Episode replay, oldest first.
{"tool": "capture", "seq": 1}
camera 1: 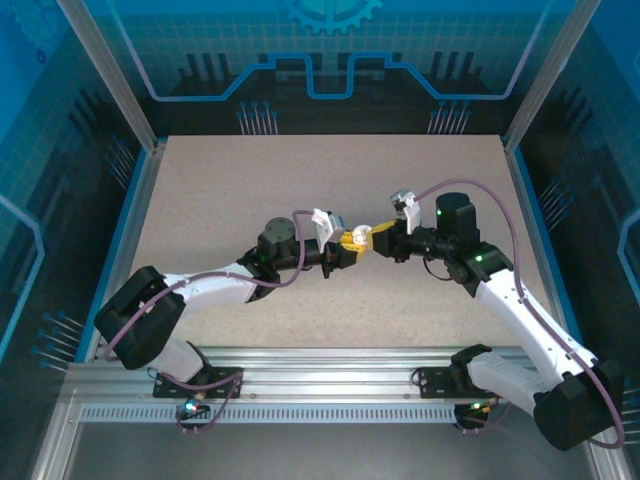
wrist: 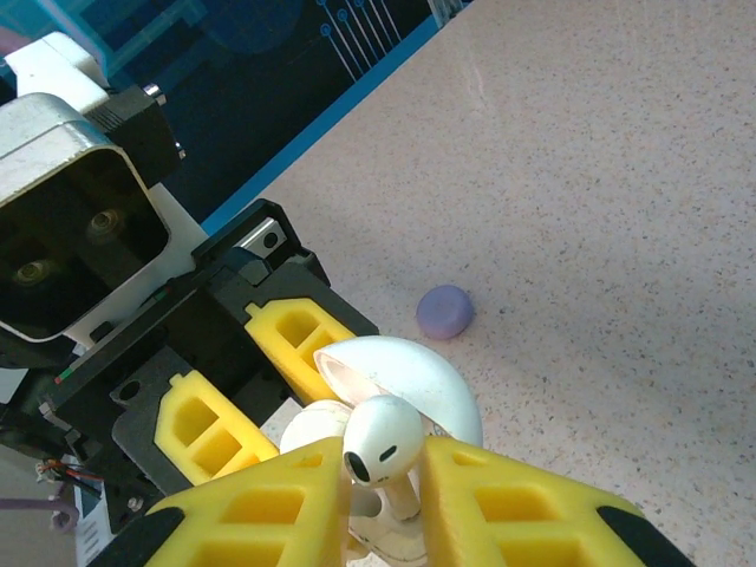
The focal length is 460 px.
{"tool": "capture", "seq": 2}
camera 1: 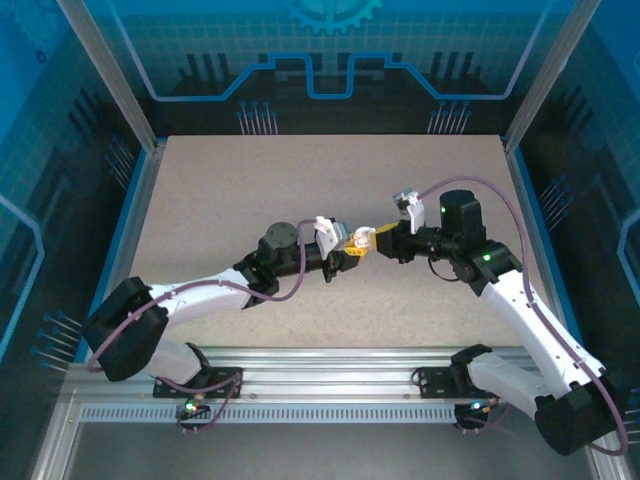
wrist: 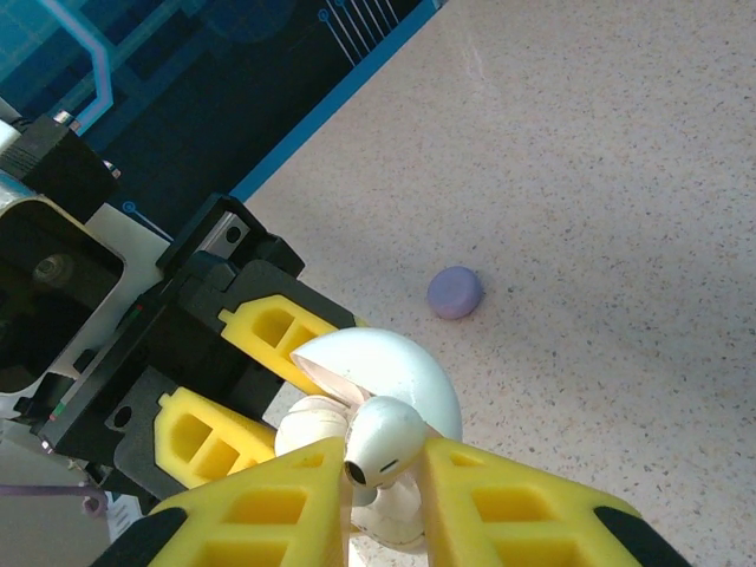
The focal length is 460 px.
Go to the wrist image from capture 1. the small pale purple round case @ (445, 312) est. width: 50 millimeters
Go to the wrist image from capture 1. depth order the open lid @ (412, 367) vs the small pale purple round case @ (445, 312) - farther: the small pale purple round case
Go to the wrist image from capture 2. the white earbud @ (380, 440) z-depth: 79 millimeters
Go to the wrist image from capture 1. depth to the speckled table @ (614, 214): 393 millimeters
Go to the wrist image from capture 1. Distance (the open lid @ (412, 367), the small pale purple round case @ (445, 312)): 298 millimeters
